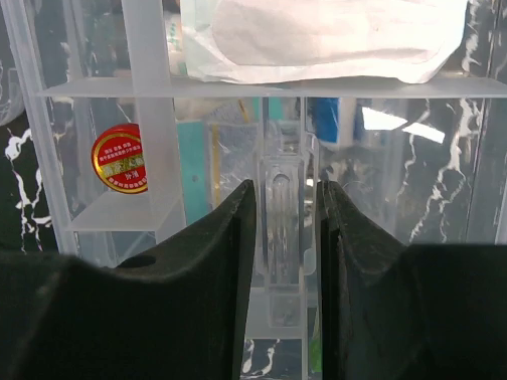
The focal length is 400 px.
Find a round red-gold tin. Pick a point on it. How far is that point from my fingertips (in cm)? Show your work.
Where the fingertips would meet: pixel (287, 187), depth: about 14.9 cm
Round red-gold tin: pixel (118, 153), depth: about 13.7 cm
Ahead = object depth - fingertip depth = 13.7 - 14.9 = -1.2 cm
Right of the fingertips: about -5.8 cm
Down from the fingertips: about -1.3 cm
Total distance = sqrt(ahead^2 + right^2 + down^2) = sqrt((-1.2)^2 + (-5.8)^2 + (-1.3)^2) = 6.1 cm
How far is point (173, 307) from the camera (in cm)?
5.1
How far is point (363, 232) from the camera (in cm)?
9.1
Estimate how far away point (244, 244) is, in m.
0.105
